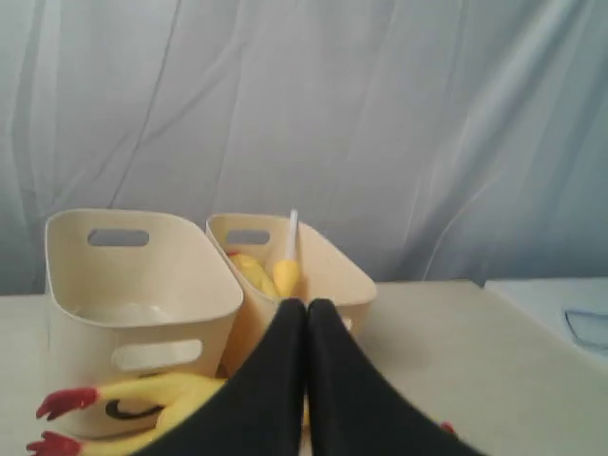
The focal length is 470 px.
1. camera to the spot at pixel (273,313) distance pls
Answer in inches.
It's about 19.8 in away.
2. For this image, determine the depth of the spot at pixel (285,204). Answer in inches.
Approximately 35.9 in.
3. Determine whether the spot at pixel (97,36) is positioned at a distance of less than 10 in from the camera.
Nope
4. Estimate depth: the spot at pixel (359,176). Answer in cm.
Somewhere near 96.1 cm.
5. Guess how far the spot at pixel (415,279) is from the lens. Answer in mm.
Close to 1164 mm.
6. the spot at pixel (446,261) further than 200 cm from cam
Nope
